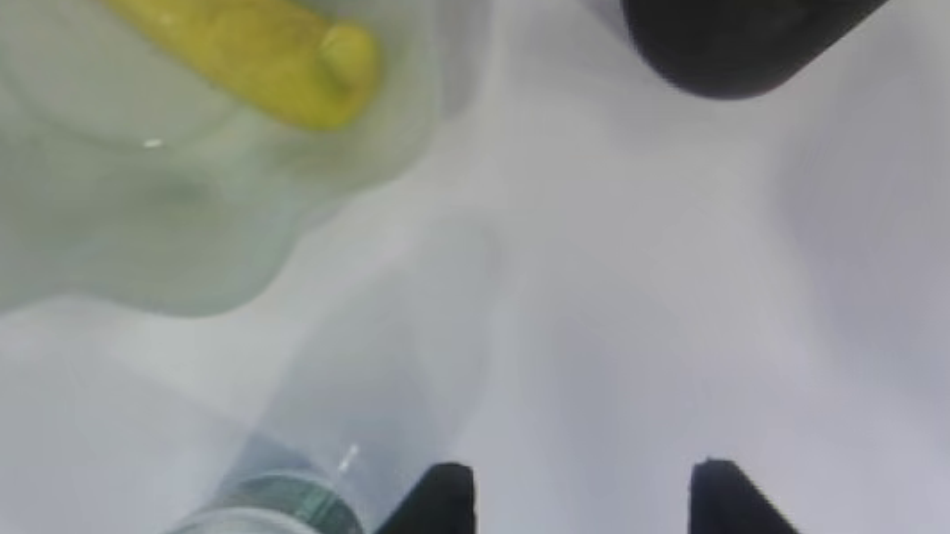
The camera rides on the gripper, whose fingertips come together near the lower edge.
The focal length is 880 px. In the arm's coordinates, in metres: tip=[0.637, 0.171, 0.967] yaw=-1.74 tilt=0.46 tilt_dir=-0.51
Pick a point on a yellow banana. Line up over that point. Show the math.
Yellow banana: pixel (306, 68)
Where the gripper would land: (484, 415)
Offset right in the image ≈ -0.056 m
Offset up in the image ≈ 0.102 m
Image right, in the arm's axes = (cos(yaw), sin(yaw)) = (cos(-1.74), sin(-1.74)) = (-0.168, -0.986)
Image up, in the arm's axes = (-sin(yaw), cos(yaw)) = (0.986, -0.168)
Move = offset right × image right + offset up × image up = -0.056 × (-0.168, -0.986) + 0.102 × (0.986, -0.168) = (0.110, 0.038) m
Goal = tip + move = (0.637, 0.171) + (0.110, 0.038) = (0.747, 0.209) m
Length of the move = √(0.110² + 0.038²) = 0.116 m
Lined up before moving (within 0.02 m)? 0.116 ≥ 0.02, so no
